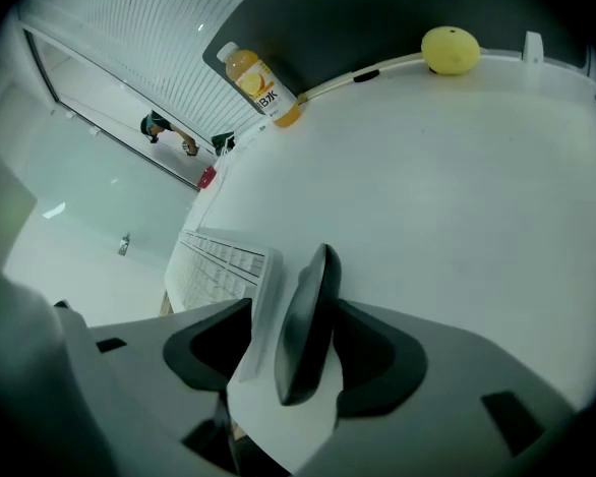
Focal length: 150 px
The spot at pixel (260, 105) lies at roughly 0.233 metres from the camera.
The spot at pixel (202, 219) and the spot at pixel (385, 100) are 0.461 metres apart.
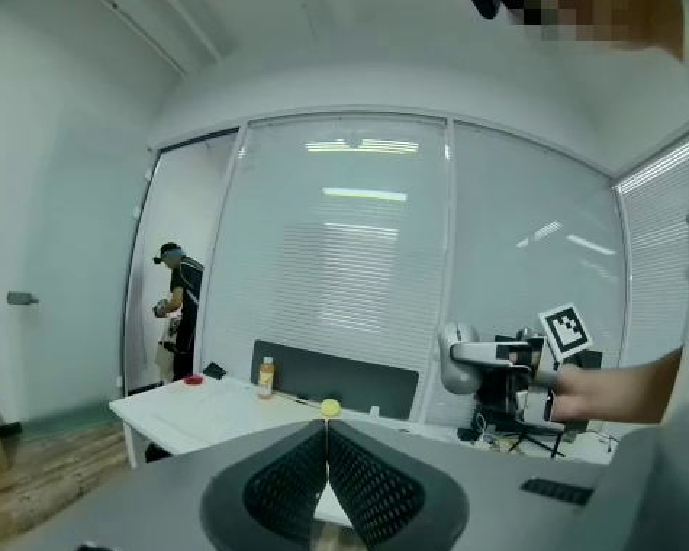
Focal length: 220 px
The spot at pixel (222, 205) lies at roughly 1.179 metres from the camera.
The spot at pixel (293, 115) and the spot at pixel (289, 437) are 1.588 metres apart.
